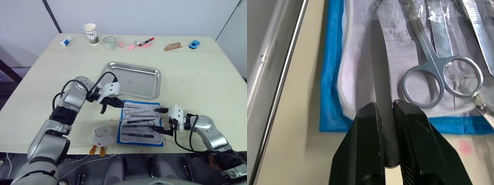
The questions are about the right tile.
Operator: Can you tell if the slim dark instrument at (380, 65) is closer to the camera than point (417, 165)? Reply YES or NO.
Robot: NO
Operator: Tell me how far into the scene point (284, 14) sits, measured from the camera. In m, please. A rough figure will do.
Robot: 0.16
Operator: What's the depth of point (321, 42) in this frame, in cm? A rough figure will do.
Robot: 15
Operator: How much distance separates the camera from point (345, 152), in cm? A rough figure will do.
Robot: 7
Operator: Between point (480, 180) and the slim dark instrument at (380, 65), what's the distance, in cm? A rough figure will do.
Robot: 9
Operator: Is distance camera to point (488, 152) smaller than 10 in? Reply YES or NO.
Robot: YES
